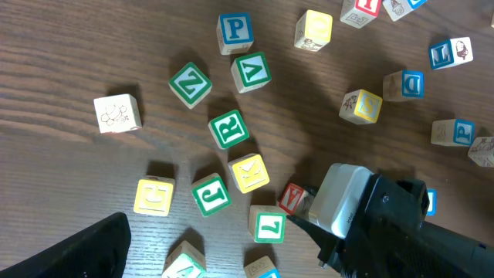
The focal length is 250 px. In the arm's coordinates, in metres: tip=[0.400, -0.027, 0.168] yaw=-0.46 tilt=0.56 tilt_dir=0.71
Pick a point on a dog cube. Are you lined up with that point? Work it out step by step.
Dog cube: at (116, 107)
Going straight down, the gripper lands at: (211, 182)
Error right in the image ≈ -0.084 m
Error up in the image ≈ 0.066 m
Image right, in the arm's axes = (cos(yaw), sin(yaw)) = (cos(-0.46), sin(-0.46)) = (0.896, -0.444)
Image up, in the arm's axes = (-sin(yaw), cos(yaw)) = (0.444, 0.896)
Move = error right × image right + error up × image up = -0.084 × (0.896, -0.444) + 0.066 × (0.444, 0.896) = (-0.046, 0.096) m
New position = tip + move = (0.400, -0.027) + (-0.046, 0.096) = (0.354, 0.069) m
Distance to move = √((-0.046)² + 0.096²) = 0.106 m
Lined up (within 0.02 m)? 0.106 ≥ 0.02, so no
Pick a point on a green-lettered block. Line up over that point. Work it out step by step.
Green-lettered block: at (210, 193)
Going straight down, the gripper lands at: (211, 182)
Error right in the image ≈ 0.000 m
Error up in the image ≈ -0.010 m
Image right, in the arm's axes = (cos(yaw), sin(yaw)) = (cos(-0.46), sin(-0.46)) = (0.896, -0.444)
Image up, in the arm's axes = (-sin(yaw), cos(yaw)) = (0.444, 0.896)
Move = error right × image right + error up × image up = 0.000 × (0.896, -0.444) + (-0.010) × (0.444, 0.896) = (-0.004, -0.009) m
New position = tip + move = (0.400, -0.027) + (-0.004, -0.009) = (0.396, -0.036) m
Distance to move = √((-0.004)² + (-0.009)²) = 0.010 m
Already lined up (within 0.02 m)? 0.010 < 0.02, so yes
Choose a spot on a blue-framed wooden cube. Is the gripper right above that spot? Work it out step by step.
Blue-framed wooden cube: at (234, 28)
Going straight down, the gripper lands at: (211, 182)
Error right in the image ≈ 0.019 m
Error up in the image ≈ 0.149 m
Image right, in the arm's axes = (cos(yaw), sin(yaw)) = (cos(-0.46), sin(-0.46)) = (0.896, -0.444)
Image up, in the arm's axes = (-sin(yaw), cos(yaw)) = (0.444, 0.896)
Move = error right × image right + error up × image up = 0.019 × (0.896, -0.444) + 0.149 × (0.444, 0.896) = (0.083, 0.125) m
New position = tip + move = (0.400, -0.027) + (0.083, 0.125) = (0.483, 0.098) m
Distance to move = √(0.083² + 0.125²) = 0.150 m
Lined up (within 0.02 m)? 0.150 ≥ 0.02, so no
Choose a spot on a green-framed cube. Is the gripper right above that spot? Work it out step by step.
Green-framed cube: at (191, 85)
Going straight down, the gripper lands at: (211, 182)
Error right in the image ≈ -0.020 m
Error up in the image ≈ 0.090 m
Image right, in the arm's axes = (cos(yaw), sin(yaw)) = (cos(-0.46), sin(-0.46)) = (0.896, -0.444)
Image up, in the arm's axes = (-sin(yaw), cos(yaw)) = (0.444, 0.896)
Move = error right × image right + error up × image up = -0.020 × (0.896, -0.444) + 0.090 × (0.444, 0.896) = (0.022, 0.090) m
New position = tip + move = (0.400, -0.027) + (0.022, 0.090) = (0.422, 0.063) m
Distance to move = √(0.022² + 0.090²) = 0.093 m
Lined up (within 0.02 m)? 0.093 ≥ 0.02, so no
